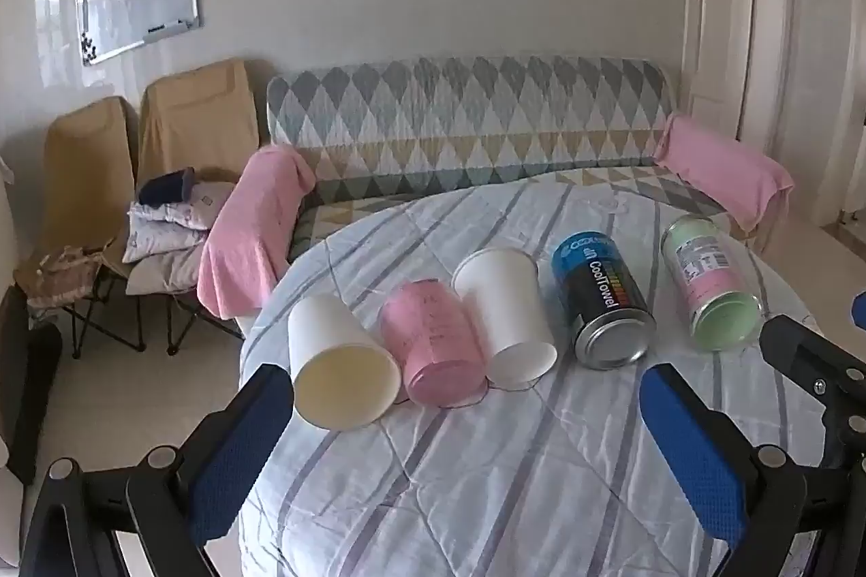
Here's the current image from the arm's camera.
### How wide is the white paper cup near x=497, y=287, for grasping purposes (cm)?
That'd be about 5 cm.

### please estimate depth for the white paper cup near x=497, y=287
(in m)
The white paper cup near x=497, y=287 sits about 0.29 m away.

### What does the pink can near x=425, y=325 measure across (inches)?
Roughly 2 in.

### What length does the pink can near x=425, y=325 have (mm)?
That's around 92 mm.

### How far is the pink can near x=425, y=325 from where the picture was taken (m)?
Roughly 0.27 m.

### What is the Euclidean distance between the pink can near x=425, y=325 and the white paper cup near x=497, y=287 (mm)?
Approximately 61 mm.

